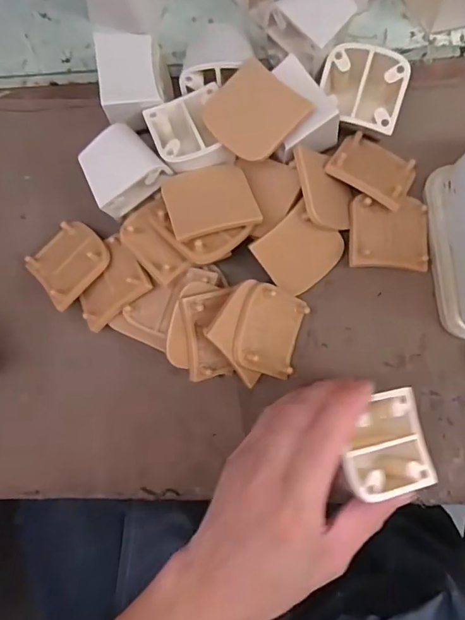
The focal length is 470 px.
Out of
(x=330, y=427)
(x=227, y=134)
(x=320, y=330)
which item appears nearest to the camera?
(x=330, y=427)

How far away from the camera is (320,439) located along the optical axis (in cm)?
22.8

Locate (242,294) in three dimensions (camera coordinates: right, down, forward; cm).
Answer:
(0.6, -0.9, 27.7)

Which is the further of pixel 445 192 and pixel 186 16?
pixel 186 16

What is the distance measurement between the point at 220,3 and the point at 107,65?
108 millimetres

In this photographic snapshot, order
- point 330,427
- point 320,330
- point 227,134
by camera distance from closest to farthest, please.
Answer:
point 330,427
point 227,134
point 320,330

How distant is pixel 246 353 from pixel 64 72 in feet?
0.798

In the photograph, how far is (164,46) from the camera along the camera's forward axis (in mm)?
337

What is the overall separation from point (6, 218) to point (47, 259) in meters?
0.049

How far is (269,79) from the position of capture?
0.284 meters

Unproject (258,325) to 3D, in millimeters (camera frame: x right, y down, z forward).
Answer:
(15, 9, 284)

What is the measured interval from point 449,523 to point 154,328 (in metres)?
0.475

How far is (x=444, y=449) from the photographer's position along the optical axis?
296 mm

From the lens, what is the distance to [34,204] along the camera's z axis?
0.341 metres

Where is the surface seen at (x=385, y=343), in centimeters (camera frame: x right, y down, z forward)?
(10.1, 2.2, 30.9)

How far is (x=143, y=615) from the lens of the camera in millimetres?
273

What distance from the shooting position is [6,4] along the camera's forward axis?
1.152ft

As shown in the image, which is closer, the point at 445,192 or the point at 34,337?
the point at 445,192

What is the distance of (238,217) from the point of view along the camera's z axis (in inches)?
11.30

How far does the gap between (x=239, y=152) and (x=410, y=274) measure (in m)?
0.137

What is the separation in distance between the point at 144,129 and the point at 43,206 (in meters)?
0.098

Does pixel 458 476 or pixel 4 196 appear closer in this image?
pixel 458 476

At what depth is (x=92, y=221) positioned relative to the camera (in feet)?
1.163
